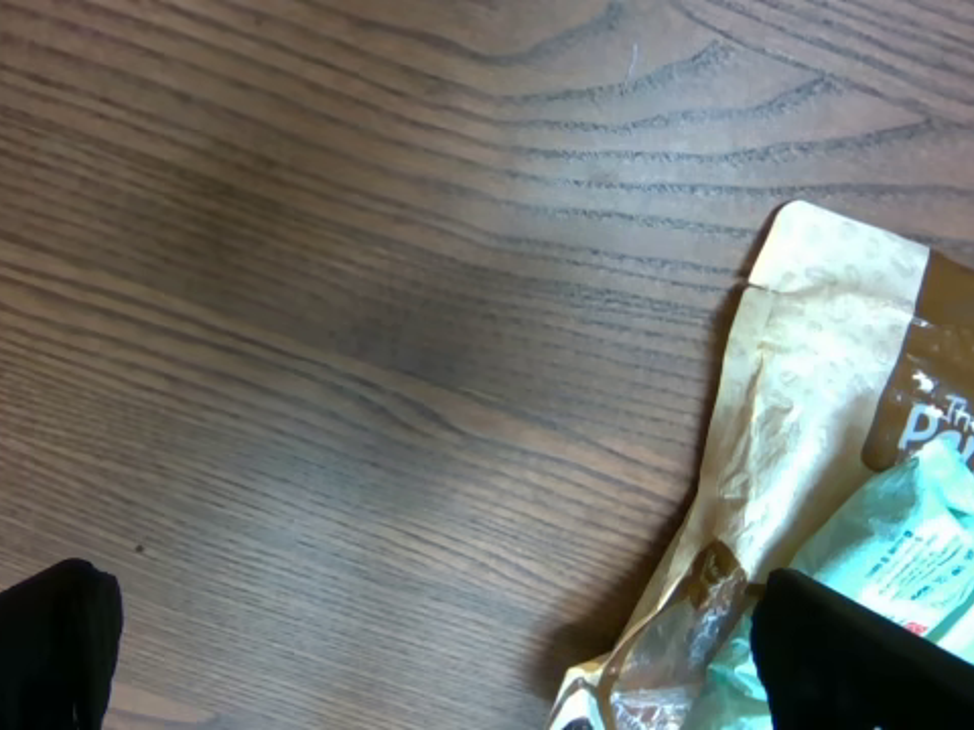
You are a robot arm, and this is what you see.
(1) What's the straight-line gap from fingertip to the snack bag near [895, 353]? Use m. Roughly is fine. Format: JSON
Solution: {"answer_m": 0.17}
